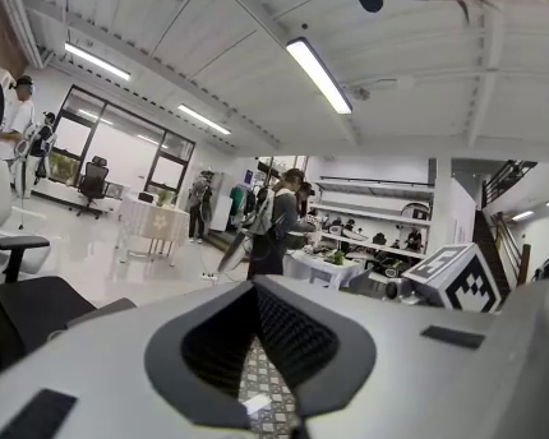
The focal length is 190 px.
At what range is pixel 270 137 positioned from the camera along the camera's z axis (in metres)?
4.028

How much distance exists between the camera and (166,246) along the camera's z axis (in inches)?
106.32

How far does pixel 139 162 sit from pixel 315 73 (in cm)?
395.7

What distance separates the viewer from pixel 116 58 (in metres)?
1.726

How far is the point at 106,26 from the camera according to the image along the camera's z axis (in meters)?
1.092

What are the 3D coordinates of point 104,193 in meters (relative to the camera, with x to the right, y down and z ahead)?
(-3.216, -0.376, 2.812)

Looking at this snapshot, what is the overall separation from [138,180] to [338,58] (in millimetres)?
4310

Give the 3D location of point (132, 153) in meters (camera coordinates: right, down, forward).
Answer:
(-3.102, -1.354, 3.348)

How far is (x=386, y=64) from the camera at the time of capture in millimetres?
1480

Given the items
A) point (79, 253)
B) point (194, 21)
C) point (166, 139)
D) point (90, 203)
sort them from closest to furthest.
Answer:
point (194, 21) < point (79, 253) < point (90, 203) < point (166, 139)

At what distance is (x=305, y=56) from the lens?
1.304 meters

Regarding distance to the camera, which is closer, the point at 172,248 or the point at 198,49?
the point at 198,49

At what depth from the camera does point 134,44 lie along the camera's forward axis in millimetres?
1498

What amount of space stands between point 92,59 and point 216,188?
3.600m

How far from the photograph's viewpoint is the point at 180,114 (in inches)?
141.58

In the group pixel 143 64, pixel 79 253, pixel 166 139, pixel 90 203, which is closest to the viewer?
pixel 79 253

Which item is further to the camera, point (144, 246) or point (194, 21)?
point (144, 246)

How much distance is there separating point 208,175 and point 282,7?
3.794 meters

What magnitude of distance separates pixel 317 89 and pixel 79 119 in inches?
176.19

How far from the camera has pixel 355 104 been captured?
231.3 cm

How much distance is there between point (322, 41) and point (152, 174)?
407.8 centimetres

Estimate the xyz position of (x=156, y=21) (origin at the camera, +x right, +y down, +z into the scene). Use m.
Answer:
(-1.256, -2.160, 1.178)

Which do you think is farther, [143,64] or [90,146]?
[90,146]
